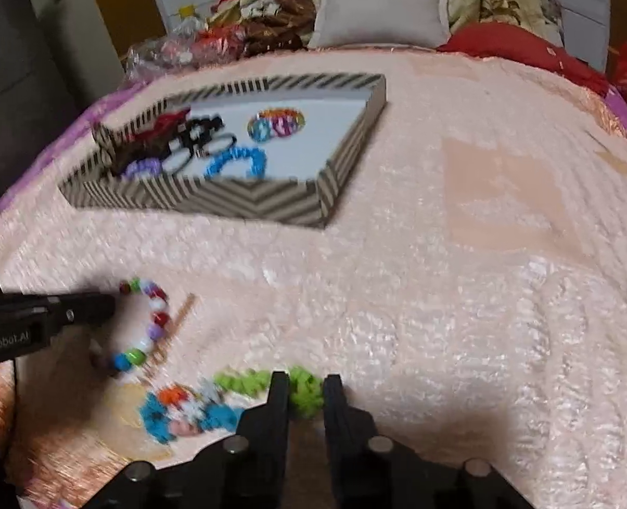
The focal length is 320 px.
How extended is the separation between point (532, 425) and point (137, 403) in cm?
19.2

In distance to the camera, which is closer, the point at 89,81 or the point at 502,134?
the point at 502,134

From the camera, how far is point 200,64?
0.830 m

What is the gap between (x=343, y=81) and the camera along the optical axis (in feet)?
1.072

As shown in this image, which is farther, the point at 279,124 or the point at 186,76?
the point at 186,76

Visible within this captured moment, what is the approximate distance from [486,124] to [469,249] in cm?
20.0

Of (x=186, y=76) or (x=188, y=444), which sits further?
(x=186, y=76)

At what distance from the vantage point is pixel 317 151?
26.6cm

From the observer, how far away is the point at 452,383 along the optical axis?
121mm

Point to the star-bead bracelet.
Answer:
(253,388)

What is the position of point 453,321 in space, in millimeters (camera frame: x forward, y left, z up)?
(142, -69, -31)

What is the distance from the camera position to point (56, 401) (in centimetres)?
13.8

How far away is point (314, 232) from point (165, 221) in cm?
12.7

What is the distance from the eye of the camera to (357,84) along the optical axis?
32.3 centimetres

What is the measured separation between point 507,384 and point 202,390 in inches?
5.61

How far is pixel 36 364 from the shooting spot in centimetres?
16.0

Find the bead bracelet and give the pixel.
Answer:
[154, 329]

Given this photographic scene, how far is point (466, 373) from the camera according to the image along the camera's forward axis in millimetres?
123

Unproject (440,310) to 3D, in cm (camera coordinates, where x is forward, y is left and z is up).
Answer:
(14.8, -6.3, -2.6)
